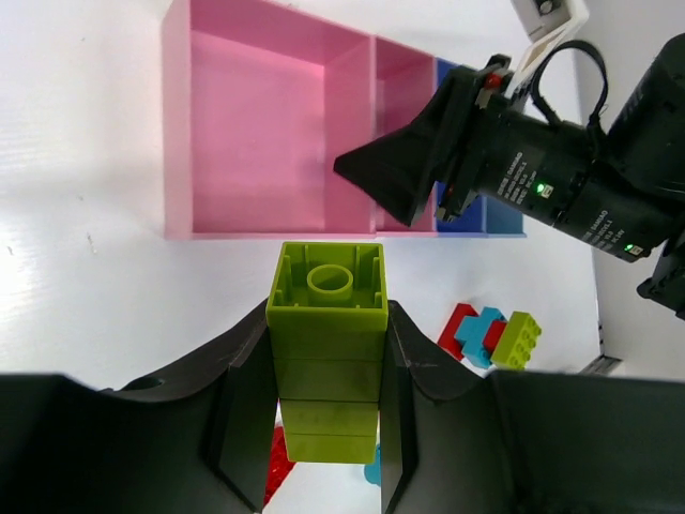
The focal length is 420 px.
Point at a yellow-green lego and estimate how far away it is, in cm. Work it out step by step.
Pixel: (517, 343)
Edge pixels: (502, 335), (532, 349)
Span in the image = √((532 - 502)² + (349 - 335)²) = 33 px
True span ≈ 3.6 cm
Distance = focal length · true span / span in the image = 420 · 3.6 / 33 = 45.8 cm
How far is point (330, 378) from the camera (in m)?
0.123
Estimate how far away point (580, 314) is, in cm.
71.4
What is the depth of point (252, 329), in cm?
11.0
